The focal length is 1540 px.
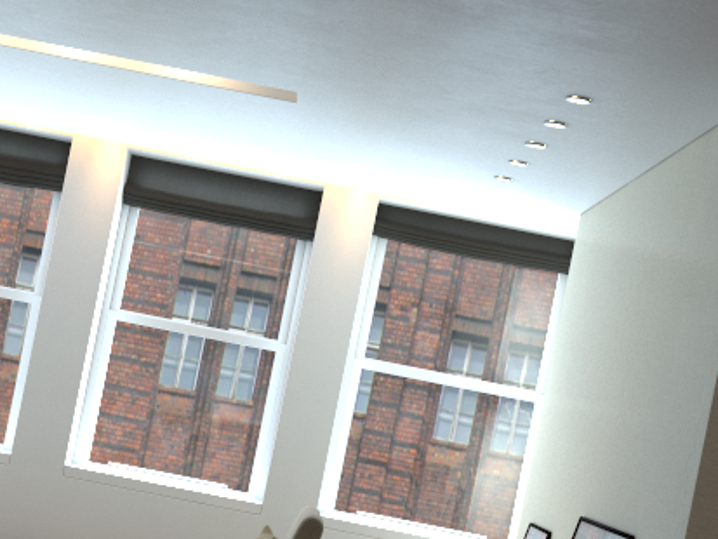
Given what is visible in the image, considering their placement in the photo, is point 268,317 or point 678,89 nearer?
point 678,89

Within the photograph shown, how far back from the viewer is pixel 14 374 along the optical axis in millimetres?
11268

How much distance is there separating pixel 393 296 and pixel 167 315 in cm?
168

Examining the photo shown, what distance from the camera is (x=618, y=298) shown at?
8.40m

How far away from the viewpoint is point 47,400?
10930 mm

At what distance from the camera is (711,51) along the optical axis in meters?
5.88

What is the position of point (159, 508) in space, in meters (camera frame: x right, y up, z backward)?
(-1.43, -1.71, -10.90)

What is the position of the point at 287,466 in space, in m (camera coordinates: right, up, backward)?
(-0.51, -1.41, -10.97)

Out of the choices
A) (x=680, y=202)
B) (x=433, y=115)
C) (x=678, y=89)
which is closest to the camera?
(x=678, y=89)

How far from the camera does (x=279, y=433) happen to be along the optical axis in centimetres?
1098

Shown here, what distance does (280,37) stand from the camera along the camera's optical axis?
6921mm

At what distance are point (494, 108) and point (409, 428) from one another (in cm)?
429

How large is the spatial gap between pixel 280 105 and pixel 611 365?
2.26 m

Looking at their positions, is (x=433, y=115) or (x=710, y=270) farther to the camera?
(x=433, y=115)

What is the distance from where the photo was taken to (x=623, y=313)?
818 centimetres

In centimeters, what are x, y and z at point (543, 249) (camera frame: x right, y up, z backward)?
(135, 14, -1148)

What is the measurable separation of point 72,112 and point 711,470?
5.40 m

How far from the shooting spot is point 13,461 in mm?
10878

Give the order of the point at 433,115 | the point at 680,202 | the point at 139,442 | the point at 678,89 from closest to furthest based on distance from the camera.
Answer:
the point at 678,89
the point at 680,202
the point at 433,115
the point at 139,442

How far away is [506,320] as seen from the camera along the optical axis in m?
11.5

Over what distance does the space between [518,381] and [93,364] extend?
3155 mm

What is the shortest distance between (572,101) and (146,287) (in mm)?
5100

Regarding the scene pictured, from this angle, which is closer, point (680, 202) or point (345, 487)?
point (680, 202)
